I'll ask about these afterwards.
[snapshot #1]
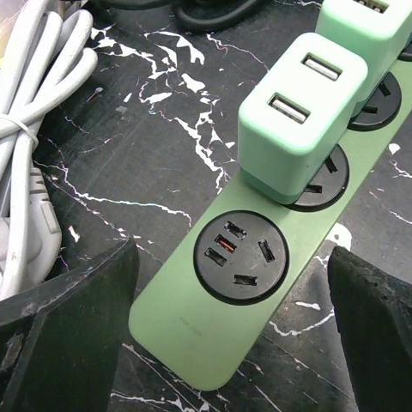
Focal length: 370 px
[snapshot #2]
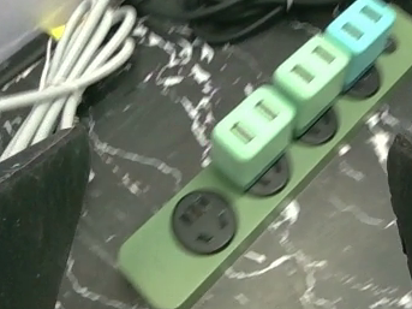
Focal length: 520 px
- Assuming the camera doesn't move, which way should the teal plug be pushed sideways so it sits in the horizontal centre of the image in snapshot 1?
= left
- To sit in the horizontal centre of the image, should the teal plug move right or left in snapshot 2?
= left
